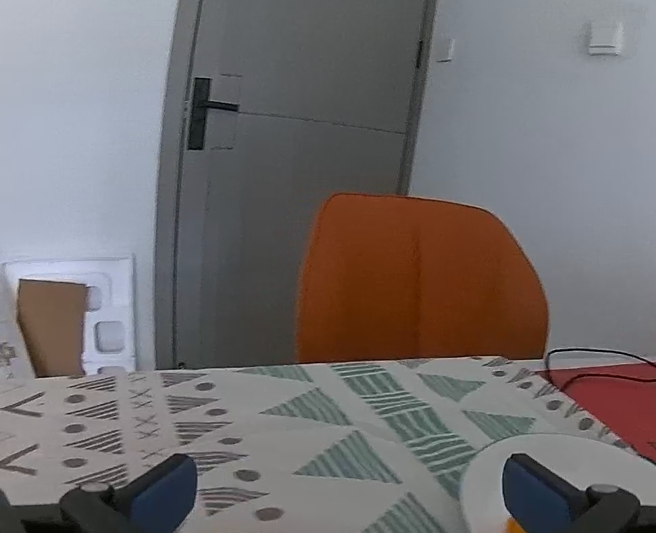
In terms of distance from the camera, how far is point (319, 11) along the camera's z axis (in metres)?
1.55

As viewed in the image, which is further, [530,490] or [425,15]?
[425,15]

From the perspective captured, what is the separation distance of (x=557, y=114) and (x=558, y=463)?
1.04m

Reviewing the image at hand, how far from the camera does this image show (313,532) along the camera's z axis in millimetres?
283

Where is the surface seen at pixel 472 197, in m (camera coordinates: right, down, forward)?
(0.432, -0.216, 1.472)

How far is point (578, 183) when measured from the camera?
107.9 cm

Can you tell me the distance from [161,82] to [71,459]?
1381mm

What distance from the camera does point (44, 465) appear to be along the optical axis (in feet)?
1.01

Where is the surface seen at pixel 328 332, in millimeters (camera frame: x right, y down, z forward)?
(1, 93, 707)

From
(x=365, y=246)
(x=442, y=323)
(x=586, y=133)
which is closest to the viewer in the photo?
(x=365, y=246)

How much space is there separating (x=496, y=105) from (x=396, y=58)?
48.6cm

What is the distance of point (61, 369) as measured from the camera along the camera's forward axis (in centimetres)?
148.1

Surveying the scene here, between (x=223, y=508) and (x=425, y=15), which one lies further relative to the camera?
(x=425, y=15)

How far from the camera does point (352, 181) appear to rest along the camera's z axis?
1.75 metres

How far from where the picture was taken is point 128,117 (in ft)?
4.74

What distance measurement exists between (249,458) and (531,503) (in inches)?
11.14

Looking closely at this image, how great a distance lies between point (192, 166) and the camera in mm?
1551

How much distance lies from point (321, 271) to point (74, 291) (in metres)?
1.10

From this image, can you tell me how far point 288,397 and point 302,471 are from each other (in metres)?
0.11

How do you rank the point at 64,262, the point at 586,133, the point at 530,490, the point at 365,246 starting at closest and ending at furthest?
the point at 530,490
the point at 365,246
the point at 586,133
the point at 64,262

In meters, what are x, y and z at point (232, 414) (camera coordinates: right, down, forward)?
(-0.082, 0.124, 0.411)

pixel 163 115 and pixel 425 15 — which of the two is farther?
pixel 425 15

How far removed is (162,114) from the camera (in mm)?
1475
